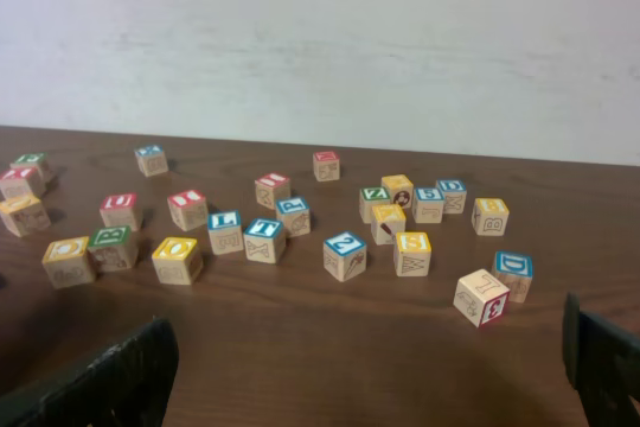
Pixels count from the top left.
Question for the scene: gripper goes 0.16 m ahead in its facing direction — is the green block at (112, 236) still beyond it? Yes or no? Yes
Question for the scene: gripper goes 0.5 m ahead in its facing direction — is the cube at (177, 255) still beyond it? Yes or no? No
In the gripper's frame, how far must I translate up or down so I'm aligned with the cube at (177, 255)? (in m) The up/down move of the end effector in its own frame that lines it up with the cube at (177, 255) is 0.098 m down.
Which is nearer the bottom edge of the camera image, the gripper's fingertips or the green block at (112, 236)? The gripper's fingertips are nearer the bottom of the camera image than the green block at (112, 236).
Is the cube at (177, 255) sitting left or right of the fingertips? From what I can see, left.
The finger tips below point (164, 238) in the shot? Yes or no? Yes.
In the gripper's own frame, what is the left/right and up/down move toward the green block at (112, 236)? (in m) The gripper should go 0.232 m left and 0.092 m down.
